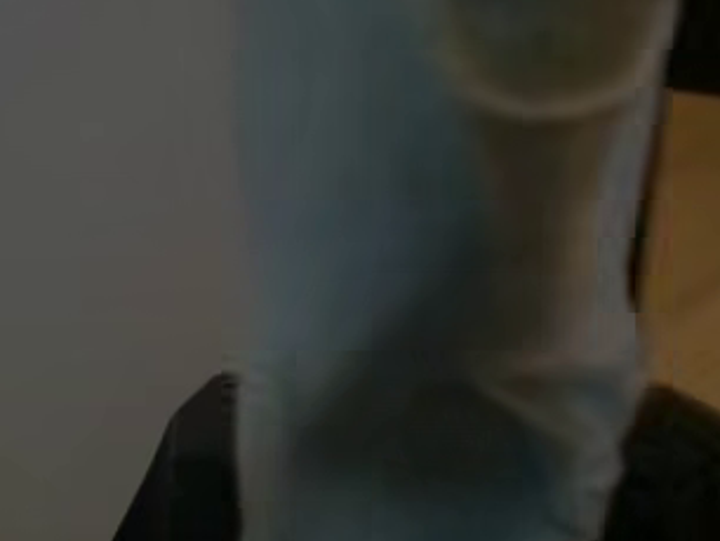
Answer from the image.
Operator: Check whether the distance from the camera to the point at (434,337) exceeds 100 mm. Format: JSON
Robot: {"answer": false}
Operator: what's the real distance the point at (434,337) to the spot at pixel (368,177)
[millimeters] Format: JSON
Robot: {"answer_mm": 11}
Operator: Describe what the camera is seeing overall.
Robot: The view is dim and blurry, with a large pale bluish, translucent-looking object filling the middle. A plain grey area is on the left, dark shapes are at the lower left and lower right, and an orange-brown patch shows at the right edge.
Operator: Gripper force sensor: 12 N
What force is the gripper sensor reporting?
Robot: 12 N
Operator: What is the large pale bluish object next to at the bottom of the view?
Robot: It is between two dark shapes, one on its left and one on its right.
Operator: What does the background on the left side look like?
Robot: A plain grey surface
